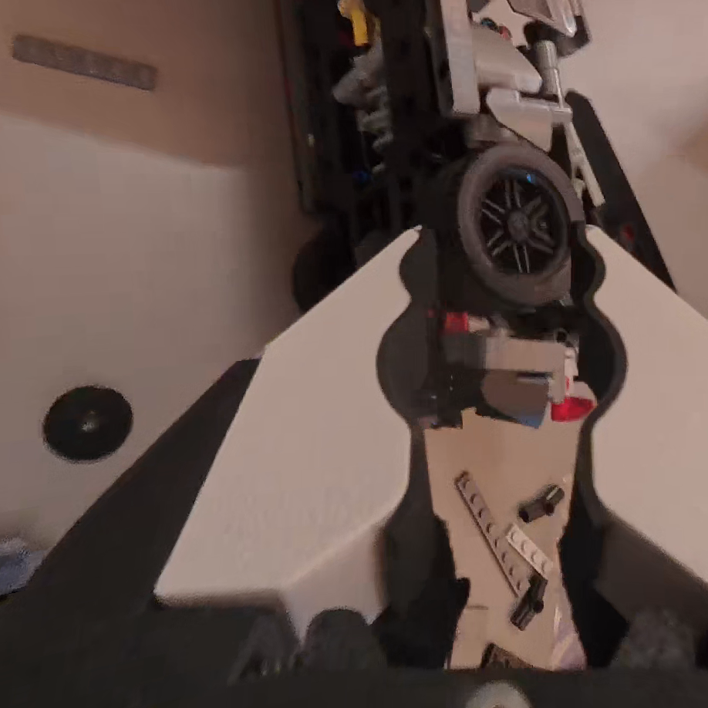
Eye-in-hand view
the spot at pixel <354, 652> camera range (cm): 6.2
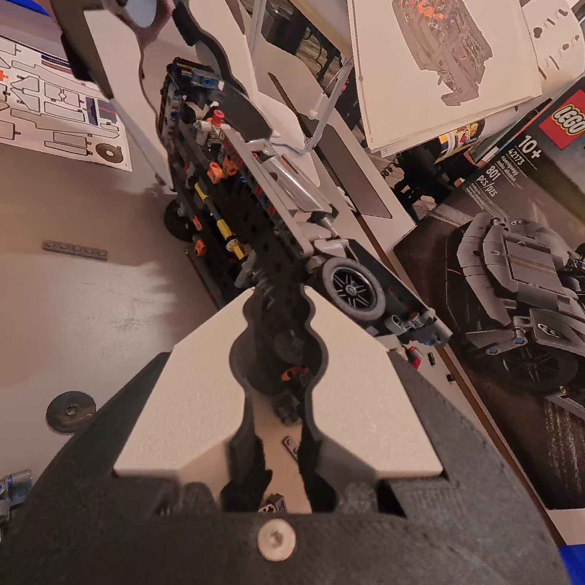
the spot at pixel <237, 365> camera range (cm): 8.9
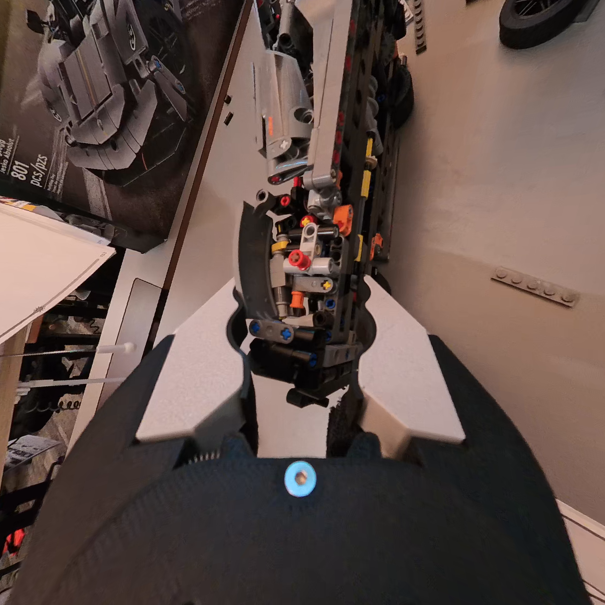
the spot at pixel <335, 474> camera range (cm): 5.0
